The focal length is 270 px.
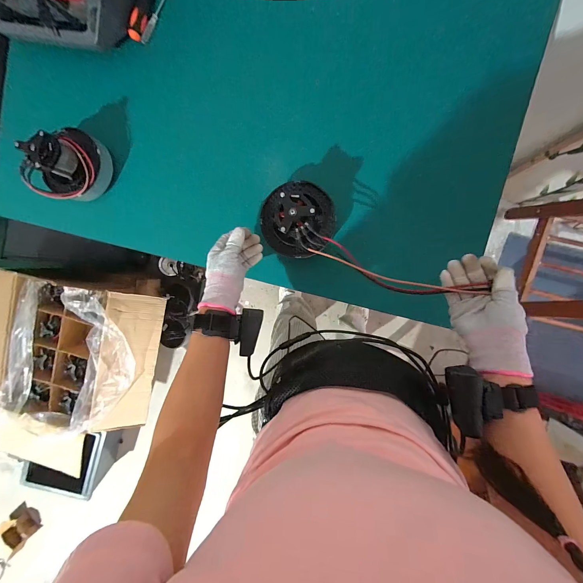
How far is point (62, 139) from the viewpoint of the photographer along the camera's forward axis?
457mm

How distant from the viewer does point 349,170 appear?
485 mm

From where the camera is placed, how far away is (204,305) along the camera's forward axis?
37.7cm

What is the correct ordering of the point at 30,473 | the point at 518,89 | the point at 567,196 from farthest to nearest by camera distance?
the point at 30,473, the point at 567,196, the point at 518,89

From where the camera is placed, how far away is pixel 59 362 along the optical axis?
1005 millimetres

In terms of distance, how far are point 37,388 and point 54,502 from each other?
105.5 centimetres

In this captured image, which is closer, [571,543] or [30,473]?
[571,543]

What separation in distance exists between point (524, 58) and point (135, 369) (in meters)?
1.315

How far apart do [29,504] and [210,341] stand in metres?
2.032

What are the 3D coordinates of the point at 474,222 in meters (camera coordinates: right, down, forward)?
(0.324, -0.125, 0.480)

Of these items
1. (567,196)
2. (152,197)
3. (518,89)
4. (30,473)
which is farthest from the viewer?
(30,473)

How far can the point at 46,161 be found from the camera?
1.483ft

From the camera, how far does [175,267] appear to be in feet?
4.044

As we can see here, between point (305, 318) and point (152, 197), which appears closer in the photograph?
point (152, 197)

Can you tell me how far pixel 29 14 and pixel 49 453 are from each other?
1291 millimetres

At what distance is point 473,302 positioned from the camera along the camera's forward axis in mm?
366

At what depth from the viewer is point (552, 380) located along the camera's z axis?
4.111 feet

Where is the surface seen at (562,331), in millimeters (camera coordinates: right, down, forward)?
(1158, 166, 1175)

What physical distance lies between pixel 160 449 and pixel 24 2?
79.3cm

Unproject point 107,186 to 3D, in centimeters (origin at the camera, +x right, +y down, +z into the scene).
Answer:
(-37.5, -21.5, 54.6)

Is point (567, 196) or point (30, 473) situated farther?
point (30, 473)

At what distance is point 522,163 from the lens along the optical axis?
917 mm

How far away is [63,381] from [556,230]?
2.016 meters
